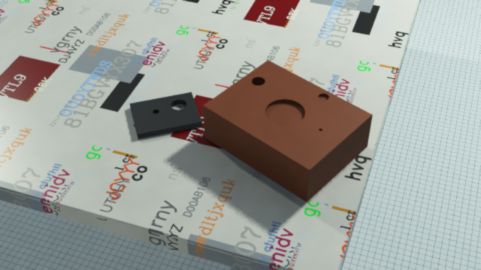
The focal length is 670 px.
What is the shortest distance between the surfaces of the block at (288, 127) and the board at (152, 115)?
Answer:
1.9cm
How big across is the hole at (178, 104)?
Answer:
2.4cm
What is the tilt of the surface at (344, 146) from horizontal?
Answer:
90°
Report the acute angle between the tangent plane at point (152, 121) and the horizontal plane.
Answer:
0°
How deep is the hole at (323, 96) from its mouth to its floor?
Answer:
0.4cm
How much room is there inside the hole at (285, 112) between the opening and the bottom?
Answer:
0.6cm
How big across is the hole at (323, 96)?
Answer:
1.5cm
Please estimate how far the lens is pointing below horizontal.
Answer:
43°
